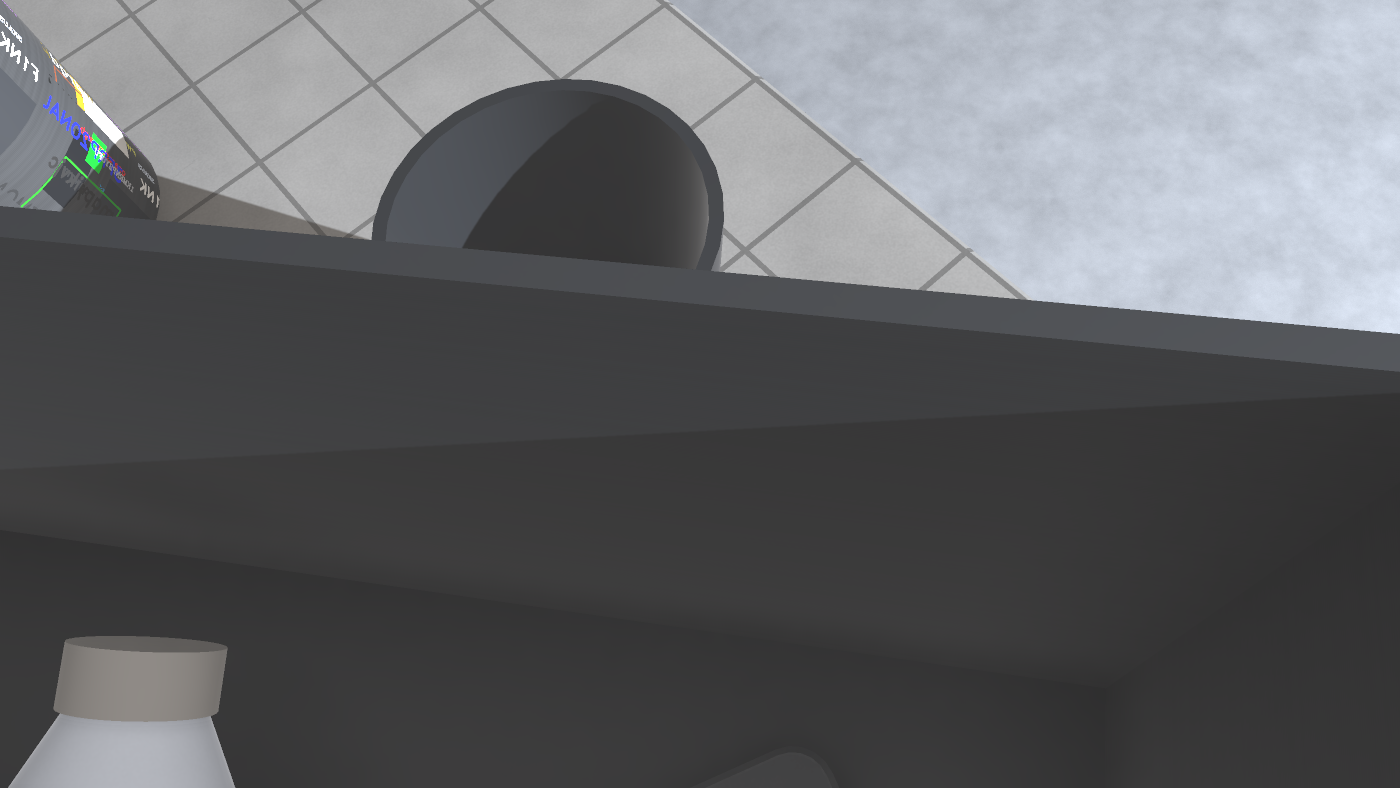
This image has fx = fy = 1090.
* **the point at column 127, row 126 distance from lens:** 14.0 inches
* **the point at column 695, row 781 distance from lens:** 9.9 inches
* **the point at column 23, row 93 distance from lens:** 10.9 inches
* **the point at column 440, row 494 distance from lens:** 7.7 inches
